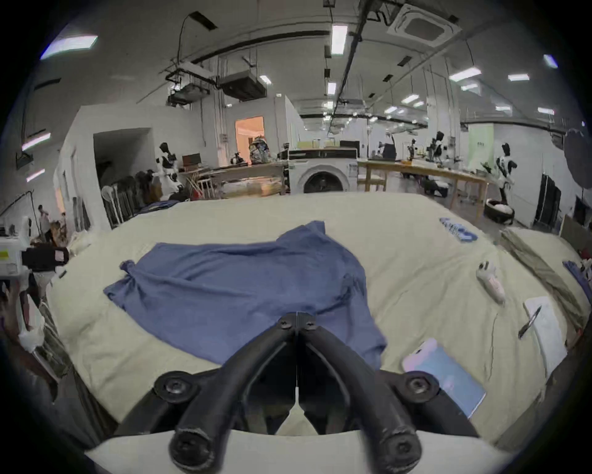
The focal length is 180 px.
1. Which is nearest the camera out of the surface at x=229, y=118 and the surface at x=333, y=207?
The nearer one is the surface at x=333, y=207.
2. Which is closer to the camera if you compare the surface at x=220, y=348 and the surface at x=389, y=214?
The surface at x=220, y=348.
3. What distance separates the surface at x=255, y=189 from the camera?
Somewhere near 2019 millimetres.
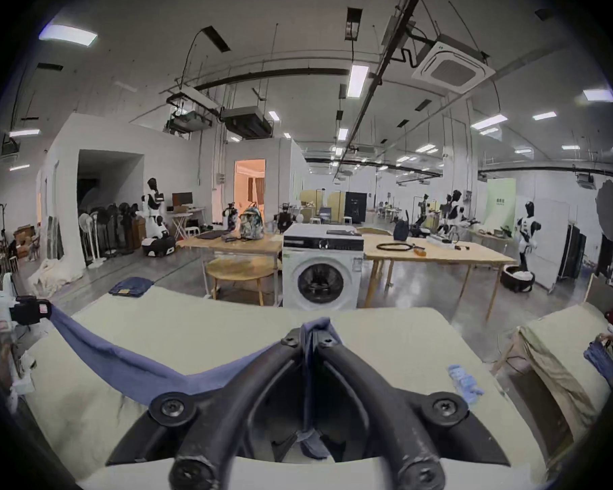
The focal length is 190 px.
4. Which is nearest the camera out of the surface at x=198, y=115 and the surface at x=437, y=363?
The nearer one is the surface at x=437, y=363.
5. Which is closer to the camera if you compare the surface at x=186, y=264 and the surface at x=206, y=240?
The surface at x=206, y=240.
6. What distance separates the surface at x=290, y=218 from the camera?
Somewhere near 2738 millimetres.
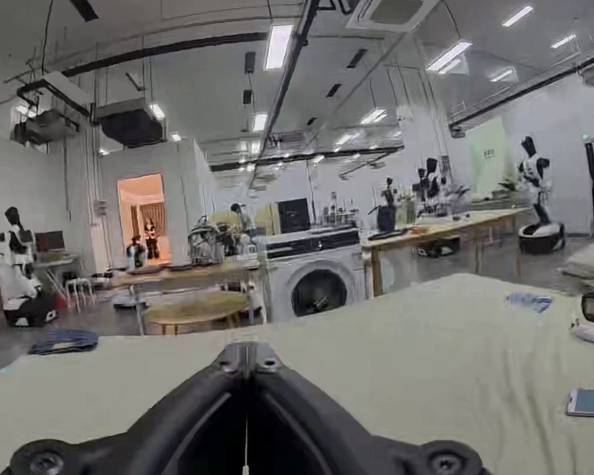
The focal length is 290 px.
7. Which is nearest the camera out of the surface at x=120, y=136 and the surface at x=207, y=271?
The nearer one is the surface at x=207, y=271.
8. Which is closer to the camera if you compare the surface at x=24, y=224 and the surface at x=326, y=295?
The surface at x=326, y=295.
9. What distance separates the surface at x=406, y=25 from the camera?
Somewhere near 3137 millimetres.
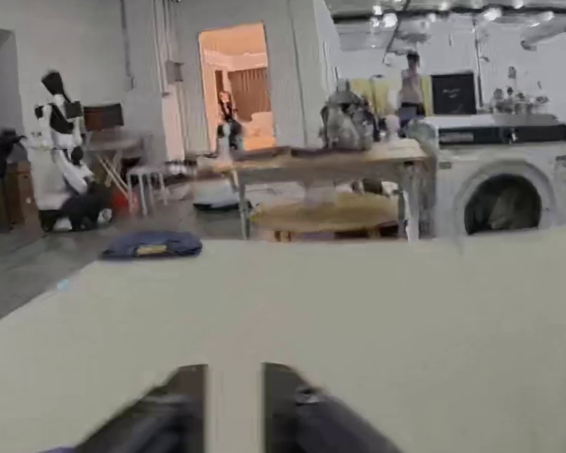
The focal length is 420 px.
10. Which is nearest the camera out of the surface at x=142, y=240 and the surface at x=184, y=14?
The nearer one is the surface at x=142, y=240.
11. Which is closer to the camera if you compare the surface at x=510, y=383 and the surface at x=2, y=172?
The surface at x=510, y=383.
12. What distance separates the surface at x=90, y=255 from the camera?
Somewhere near 2961 millimetres.
